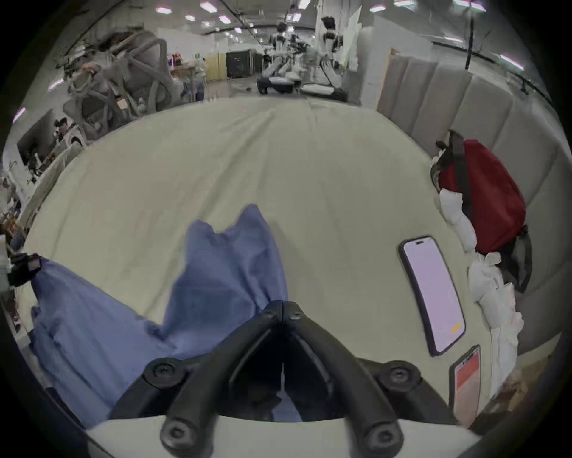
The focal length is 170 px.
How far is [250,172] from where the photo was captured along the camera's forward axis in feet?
0.85

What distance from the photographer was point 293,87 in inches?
98.85

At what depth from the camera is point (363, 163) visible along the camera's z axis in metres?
0.30

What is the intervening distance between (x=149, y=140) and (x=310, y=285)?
1.954 feet

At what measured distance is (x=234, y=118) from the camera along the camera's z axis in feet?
1.39

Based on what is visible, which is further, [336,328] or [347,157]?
[347,157]

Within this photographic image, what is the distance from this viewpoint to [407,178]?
0.29m

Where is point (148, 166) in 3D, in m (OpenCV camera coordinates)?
(-0.305, -0.139, 0.276)

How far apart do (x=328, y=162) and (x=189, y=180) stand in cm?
24.6

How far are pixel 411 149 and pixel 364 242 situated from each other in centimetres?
44.4

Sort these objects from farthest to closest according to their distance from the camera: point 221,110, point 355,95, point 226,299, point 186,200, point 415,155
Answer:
1. point 355,95
2. point 221,110
3. point 415,155
4. point 186,200
5. point 226,299

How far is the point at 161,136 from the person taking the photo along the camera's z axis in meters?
0.37

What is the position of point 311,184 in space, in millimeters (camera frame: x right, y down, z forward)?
(39, -68, 250)

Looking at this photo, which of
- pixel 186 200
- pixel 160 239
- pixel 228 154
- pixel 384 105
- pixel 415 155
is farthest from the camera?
pixel 384 105

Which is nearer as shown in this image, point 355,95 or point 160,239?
point 160,239

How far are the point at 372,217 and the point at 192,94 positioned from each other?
1.57 m

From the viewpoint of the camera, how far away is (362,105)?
6.664 ft

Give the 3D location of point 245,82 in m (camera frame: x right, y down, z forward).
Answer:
(-1.194, -4.294, 3.643)

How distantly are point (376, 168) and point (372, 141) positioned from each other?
0.15 metres

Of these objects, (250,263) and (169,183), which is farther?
(169,183)

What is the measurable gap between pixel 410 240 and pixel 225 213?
25.3 cm

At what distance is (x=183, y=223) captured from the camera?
0.645 feet

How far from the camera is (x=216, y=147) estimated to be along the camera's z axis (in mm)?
311
